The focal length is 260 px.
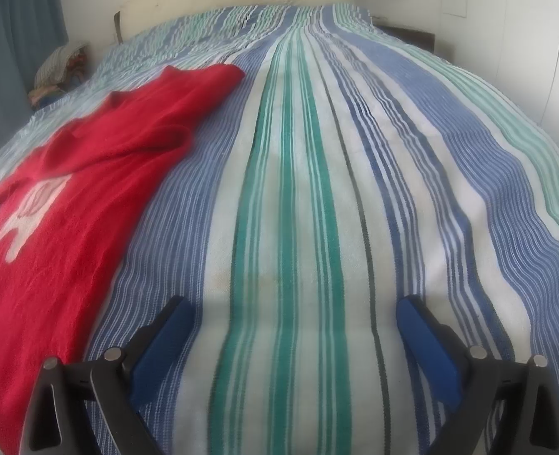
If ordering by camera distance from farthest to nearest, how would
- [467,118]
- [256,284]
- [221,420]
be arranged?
1. [467,118]
2. [256,284]
3. [221,420]

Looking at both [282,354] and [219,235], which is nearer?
[282,354]

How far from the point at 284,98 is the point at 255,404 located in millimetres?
221

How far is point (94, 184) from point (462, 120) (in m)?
0.282

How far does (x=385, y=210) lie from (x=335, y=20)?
1.115m

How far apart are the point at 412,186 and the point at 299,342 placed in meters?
0.093

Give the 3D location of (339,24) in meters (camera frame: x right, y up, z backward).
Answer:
(0.206, 0.735, -0.697)

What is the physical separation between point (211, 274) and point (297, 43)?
462 mm

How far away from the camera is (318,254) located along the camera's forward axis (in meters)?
0.099

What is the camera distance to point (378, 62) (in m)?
0.243

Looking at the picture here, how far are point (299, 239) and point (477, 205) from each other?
0.310 feet

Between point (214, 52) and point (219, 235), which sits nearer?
point (219, 235)

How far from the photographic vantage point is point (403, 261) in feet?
0.298

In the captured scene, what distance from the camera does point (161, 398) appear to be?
67 millimetres

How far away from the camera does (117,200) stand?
5.29 inches

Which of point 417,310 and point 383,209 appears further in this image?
point 383,209

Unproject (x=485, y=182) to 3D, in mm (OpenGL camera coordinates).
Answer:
(117, 26, -110)

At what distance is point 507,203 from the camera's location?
0.323 feet

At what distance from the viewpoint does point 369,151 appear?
13.9cm

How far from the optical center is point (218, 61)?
1.141 ft

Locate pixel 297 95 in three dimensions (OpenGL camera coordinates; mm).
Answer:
(15, 117, -206)

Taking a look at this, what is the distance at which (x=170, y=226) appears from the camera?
12.0 centimetres

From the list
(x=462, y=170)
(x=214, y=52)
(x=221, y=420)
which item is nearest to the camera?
(x=221, y=420)
